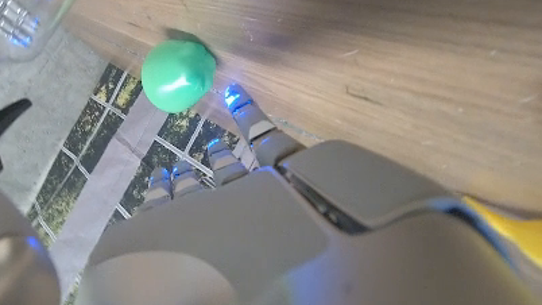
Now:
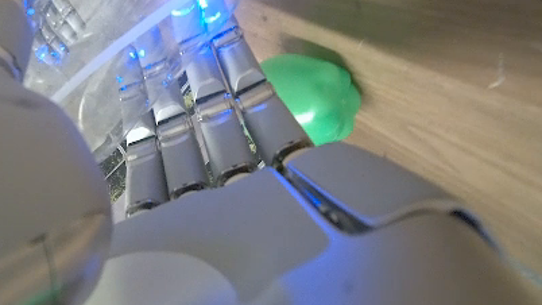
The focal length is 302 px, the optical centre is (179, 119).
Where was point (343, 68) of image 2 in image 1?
[198, 43]
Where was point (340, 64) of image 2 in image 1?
[196, 41]
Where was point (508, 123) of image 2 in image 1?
[267, 58]
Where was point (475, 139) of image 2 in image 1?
[265, 71]
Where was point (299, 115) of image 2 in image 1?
[177, 80]
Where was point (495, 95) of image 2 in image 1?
[254, 45]
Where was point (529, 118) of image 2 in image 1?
[269, 53]
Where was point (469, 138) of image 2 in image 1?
[263, 71]
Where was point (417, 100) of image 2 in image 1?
[236, 55]
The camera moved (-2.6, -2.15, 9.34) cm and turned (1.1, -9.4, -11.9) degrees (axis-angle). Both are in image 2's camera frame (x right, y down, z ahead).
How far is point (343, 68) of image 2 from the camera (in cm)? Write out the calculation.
Match in image 1: (198, 43)
Lens distortion: small, but non-square pixels can throw off triangulation
Estimated depth ≈ 19.8 cm
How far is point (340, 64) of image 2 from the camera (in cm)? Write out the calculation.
Match in image 1: (196, 41)
Lens distortion: small, but non-square pixels can throw off triangulation
Estimated depth ≈ 19.8 cm
